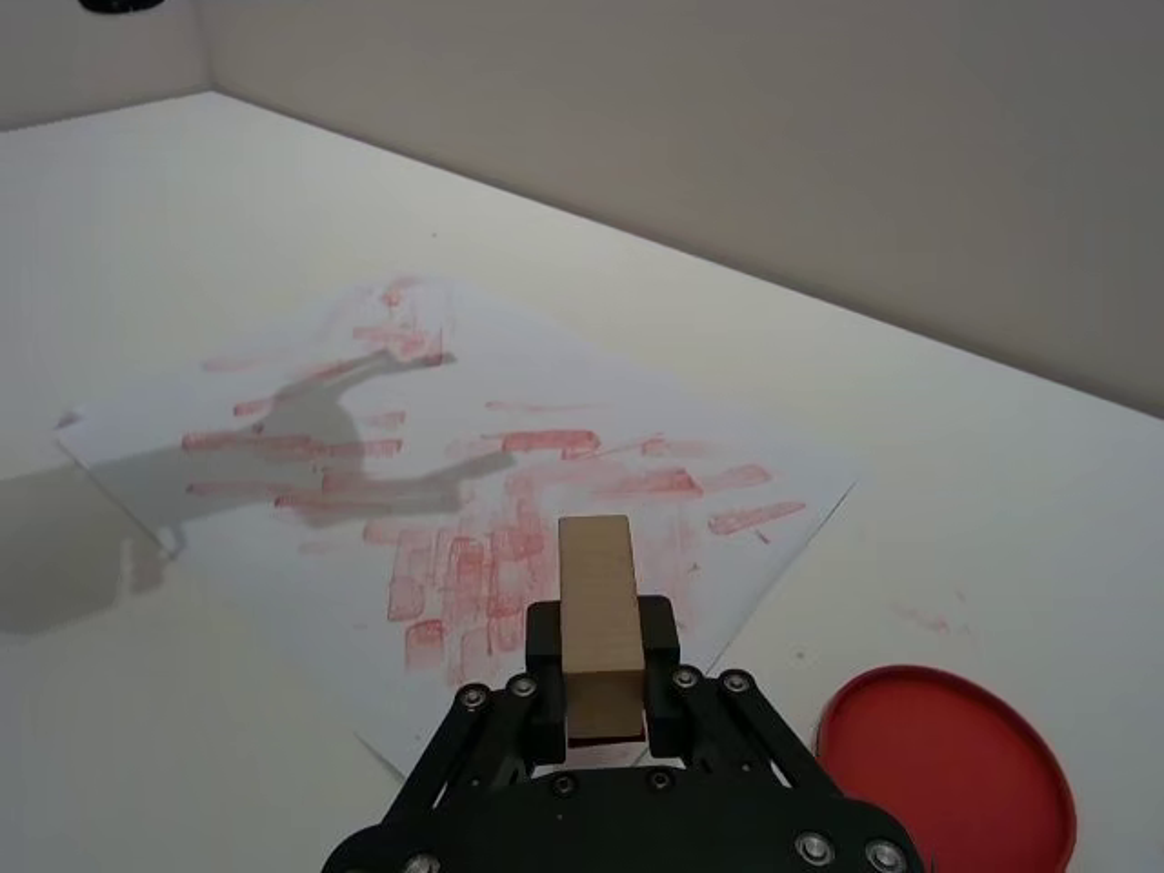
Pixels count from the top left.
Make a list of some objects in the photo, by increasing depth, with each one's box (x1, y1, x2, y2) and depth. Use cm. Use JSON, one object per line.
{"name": "red round lid", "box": [817, 666, 1077, 873], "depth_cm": 18.6}
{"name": "white paper sheet", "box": [58, 276, 853, 773], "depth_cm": 28.5}

